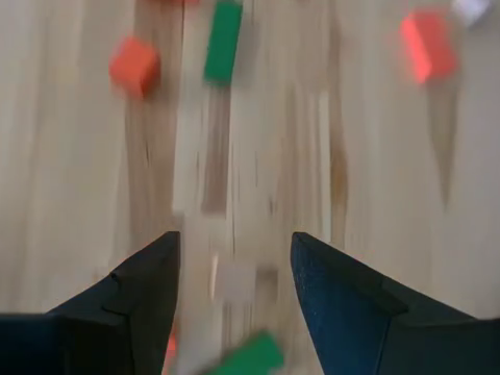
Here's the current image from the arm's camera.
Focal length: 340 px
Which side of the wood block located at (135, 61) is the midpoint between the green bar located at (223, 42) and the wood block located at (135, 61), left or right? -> Right
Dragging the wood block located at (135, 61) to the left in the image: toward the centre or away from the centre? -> Away from the centre
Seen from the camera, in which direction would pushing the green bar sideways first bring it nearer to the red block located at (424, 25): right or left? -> Right
